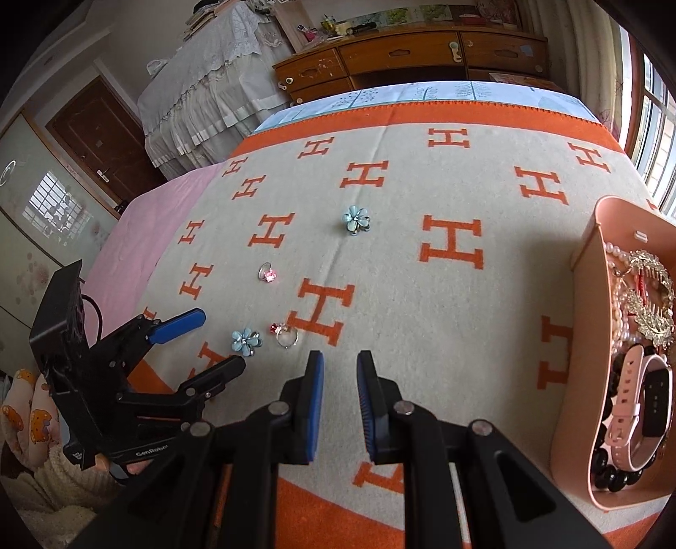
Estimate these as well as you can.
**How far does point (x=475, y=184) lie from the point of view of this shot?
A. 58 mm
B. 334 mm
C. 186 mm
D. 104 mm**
C

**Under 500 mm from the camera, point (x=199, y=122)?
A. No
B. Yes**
A

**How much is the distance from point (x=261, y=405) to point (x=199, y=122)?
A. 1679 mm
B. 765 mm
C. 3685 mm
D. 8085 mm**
A

